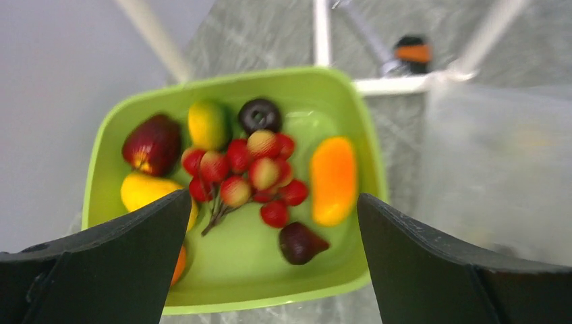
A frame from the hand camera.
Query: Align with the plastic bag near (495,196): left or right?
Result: To bring the tool in line with the plastic bag, nudge it right.
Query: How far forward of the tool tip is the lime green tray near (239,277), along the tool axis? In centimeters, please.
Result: Only counting the approach direction, the lime green tray is forward of the fingertip plane by 4.3 cm.
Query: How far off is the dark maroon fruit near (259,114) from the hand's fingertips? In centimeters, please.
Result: Measured from the fingertips, the dark maroon fruit near (259,114) is 25.5 cm away.
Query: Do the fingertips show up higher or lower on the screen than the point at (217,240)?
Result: The fingertips are higher in the camera image.
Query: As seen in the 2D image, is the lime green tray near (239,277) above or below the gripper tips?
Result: The lime green tray near (239,277) appears below the gripper tips in the 2D image.
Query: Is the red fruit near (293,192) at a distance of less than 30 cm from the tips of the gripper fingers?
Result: Yes
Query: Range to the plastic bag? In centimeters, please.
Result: Relative to the camera, the plastic bag sits at a depth of 37.8 cm.
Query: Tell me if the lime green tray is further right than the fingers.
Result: No
